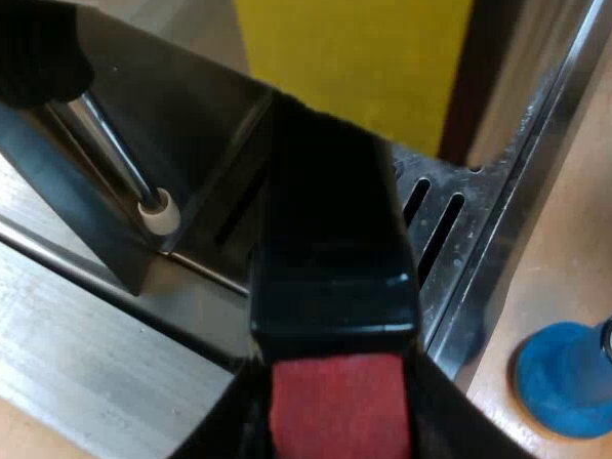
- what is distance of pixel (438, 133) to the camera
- about 6.0 cm
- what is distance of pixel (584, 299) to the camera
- about 29.3 cm
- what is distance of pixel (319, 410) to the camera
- about 8.9 cm
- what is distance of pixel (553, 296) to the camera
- about 29.4 cm
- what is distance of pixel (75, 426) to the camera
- about 22.8 cm
